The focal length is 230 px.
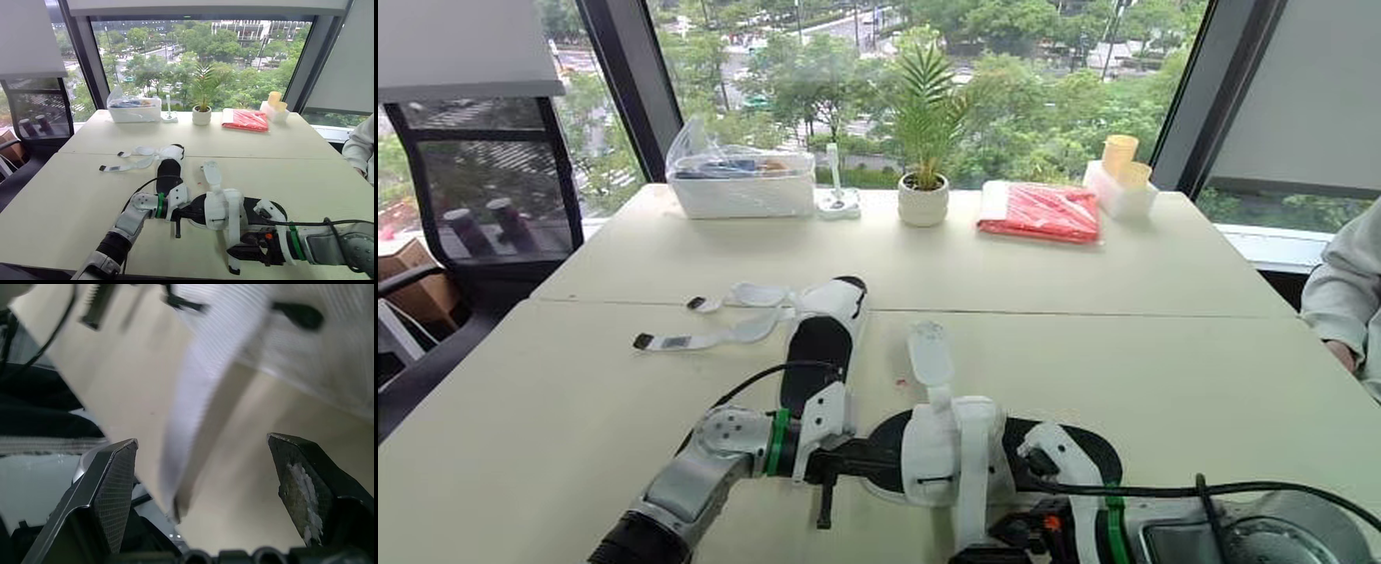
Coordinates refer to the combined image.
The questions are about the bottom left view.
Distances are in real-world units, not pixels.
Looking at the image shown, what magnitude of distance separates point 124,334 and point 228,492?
164mm

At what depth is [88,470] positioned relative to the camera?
2.82 inches

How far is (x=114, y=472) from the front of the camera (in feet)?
0.245

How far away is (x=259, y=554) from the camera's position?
0.194ft

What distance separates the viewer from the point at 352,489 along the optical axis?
0.202ft

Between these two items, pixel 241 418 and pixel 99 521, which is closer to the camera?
pixel 99 521

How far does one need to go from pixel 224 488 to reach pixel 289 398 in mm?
60

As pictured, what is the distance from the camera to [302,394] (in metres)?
0.111

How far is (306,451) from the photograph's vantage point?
74 millimetres

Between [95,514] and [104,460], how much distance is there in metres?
0.019

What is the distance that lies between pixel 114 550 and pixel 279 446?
0.229 ft

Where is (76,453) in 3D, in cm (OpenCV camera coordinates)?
(-32.1, 8.1, 66.0)

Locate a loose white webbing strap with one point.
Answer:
(198,389)

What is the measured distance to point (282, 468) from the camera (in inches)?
3.51

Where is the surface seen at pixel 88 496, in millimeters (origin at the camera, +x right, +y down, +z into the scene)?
(-27, 19, 62)

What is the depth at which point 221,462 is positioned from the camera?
5.18 inches

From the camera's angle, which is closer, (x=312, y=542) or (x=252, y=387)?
(x=312, y=542)

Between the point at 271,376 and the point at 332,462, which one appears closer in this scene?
the point at 332,462
